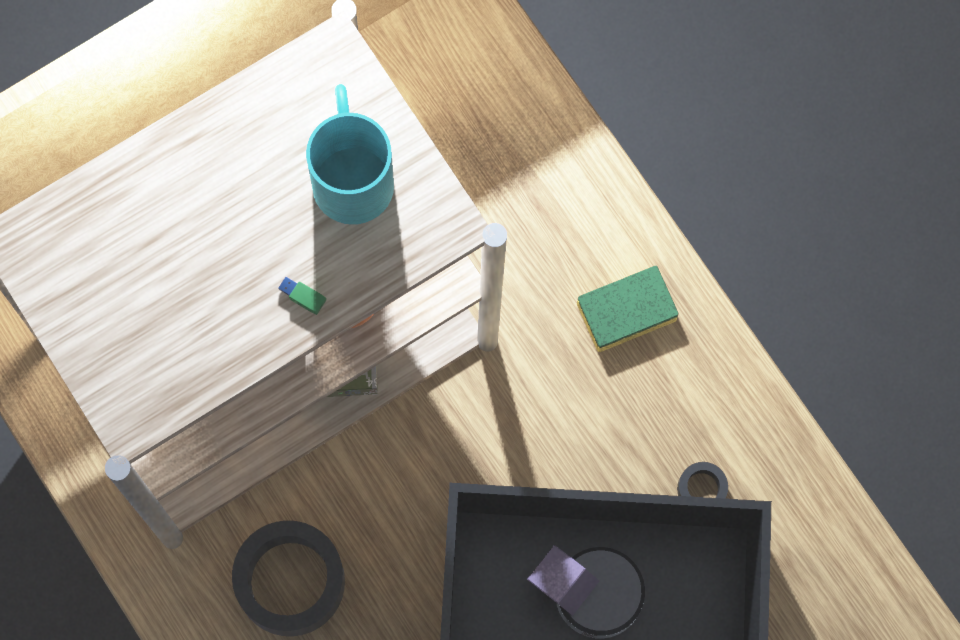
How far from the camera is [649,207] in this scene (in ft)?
7.677

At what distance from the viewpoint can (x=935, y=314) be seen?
309.0cm

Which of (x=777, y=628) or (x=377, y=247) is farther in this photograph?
(x=777, y=628)

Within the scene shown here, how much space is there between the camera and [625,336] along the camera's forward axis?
2281 mm

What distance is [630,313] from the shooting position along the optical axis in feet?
7.500

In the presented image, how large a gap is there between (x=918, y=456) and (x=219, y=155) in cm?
139.4

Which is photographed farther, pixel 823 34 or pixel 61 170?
pixel 823 34

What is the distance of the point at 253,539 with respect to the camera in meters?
2.205

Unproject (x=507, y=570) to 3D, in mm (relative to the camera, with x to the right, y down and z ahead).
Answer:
(27, 244, 2246)

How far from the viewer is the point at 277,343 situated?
190.6cm

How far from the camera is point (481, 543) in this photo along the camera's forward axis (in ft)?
7.389

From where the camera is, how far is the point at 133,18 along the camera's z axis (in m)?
2.059

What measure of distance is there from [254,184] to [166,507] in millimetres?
442

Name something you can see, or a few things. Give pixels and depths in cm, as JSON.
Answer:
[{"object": "mug", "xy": [350, 165], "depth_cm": 194.0}, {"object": "sponge", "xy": [627, 308], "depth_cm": 228.7}]

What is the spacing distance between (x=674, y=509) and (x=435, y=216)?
1.374 ft

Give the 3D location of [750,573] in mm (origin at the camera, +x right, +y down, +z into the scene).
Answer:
(259, 243, 2209)

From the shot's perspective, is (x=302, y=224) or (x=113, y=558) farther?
(x=113, y=558)

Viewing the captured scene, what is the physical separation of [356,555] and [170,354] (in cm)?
42.4
